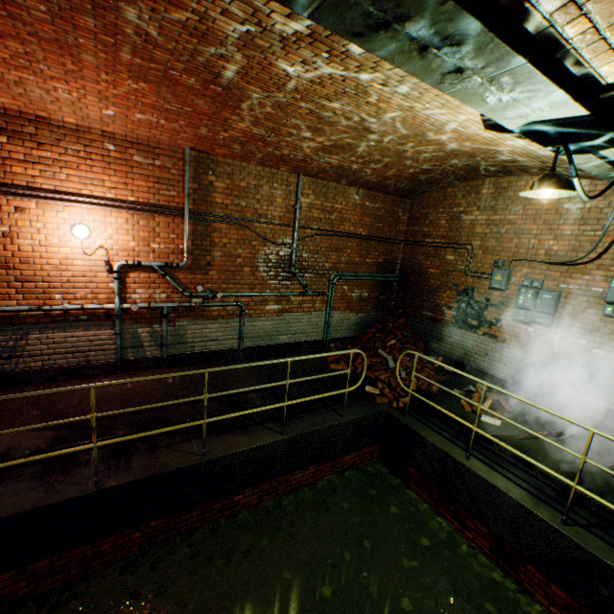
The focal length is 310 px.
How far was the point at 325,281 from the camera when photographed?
751 centimetres

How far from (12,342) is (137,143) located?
3661mm

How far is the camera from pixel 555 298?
546cm

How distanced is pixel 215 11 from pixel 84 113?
3.28m

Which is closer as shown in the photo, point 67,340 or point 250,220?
point 67,340

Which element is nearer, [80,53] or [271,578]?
[80,53]

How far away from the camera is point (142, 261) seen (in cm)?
531

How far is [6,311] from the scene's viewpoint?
4531 mm

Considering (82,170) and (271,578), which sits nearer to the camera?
(82,170)

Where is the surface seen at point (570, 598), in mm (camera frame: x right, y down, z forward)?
(3180, 3516, 3707)

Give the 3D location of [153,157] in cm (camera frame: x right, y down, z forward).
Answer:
(-256, -248, 510)

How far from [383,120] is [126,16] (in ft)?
9.60

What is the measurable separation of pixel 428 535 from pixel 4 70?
892 cm

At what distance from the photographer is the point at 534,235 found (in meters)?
5.84

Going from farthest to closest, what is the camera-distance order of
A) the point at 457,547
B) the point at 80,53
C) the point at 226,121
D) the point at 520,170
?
1. the point at 520,170
2. the point at 457,547
3. the point at 226,121
4. the point at 80,53

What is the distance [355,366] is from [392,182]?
14.5ft

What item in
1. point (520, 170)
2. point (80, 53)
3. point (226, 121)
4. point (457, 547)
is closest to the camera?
point (80, 53)

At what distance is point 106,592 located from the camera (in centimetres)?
405

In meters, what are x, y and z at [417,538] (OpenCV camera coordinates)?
(2.02, 4.23, 5.61)

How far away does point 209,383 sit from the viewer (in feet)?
19.4

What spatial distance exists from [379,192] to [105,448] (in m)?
7.51

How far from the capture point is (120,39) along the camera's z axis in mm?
2877

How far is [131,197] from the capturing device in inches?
200
